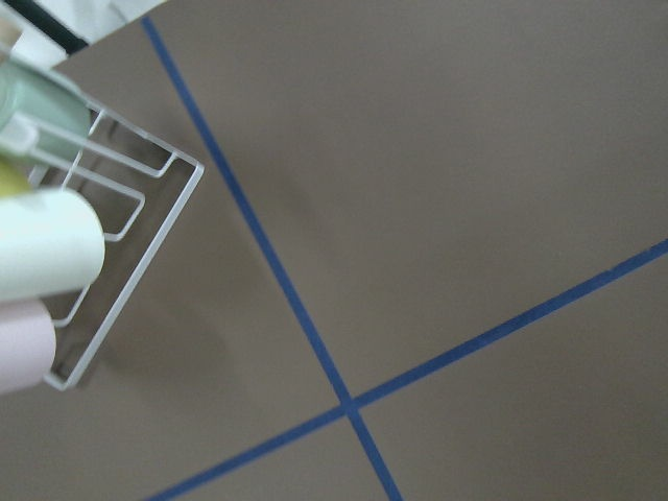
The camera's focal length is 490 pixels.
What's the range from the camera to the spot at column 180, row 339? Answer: 39.7 cm
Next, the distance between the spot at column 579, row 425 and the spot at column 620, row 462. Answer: 4.1 cm
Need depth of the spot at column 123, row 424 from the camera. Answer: 39.7 cm
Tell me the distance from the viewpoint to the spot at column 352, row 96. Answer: 39.7 cm
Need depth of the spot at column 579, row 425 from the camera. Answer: 36.9 cm
